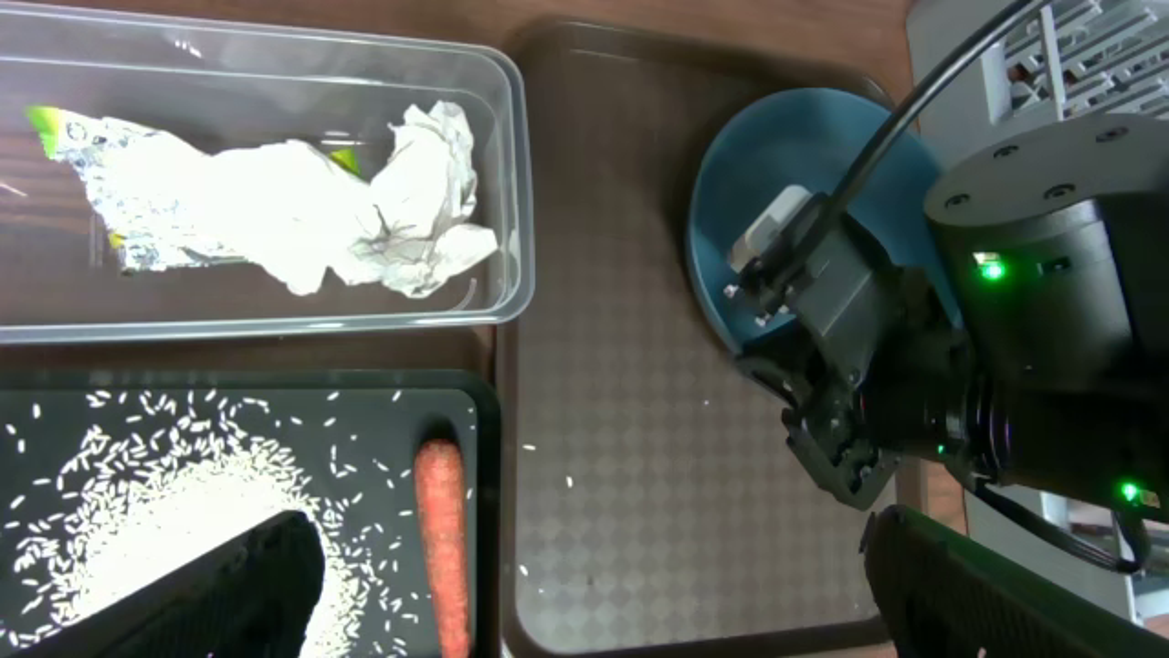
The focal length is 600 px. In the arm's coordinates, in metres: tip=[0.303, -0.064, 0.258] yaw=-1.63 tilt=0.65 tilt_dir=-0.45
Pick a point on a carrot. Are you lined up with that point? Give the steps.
Carrot: at (441, 459)
Going straight down, the gripper lands at: (459, 447)
Error right in the picture ≈ -0.012 m
Error up in the picture ≈ -0.005 m
Picture right, in the arm's axes = (cos(yaw), sin(yaw)) = (cos(-1.63), sin(-1.63)) = (-0.059, -0.998)
Picture up, in the arm's axes = (-sin(yaw), cos(yaw)) = (0.998, -0.059)
Move = error right · picture right + error up · picture up = -0.012 · (-0.059, -0.998) + (-0.005) · (0.998, -0.059) = (-0.004, 0.012) m
Target = tip + move = (0.303, -0.064) + (-0.004, 0.012) = (0.299, -0.052) m
Distance to move = √((-0.004)² + 0.012²) = 0.013 m
Lined up (within 0.02 m)? 0.013 < 0.02, so yes
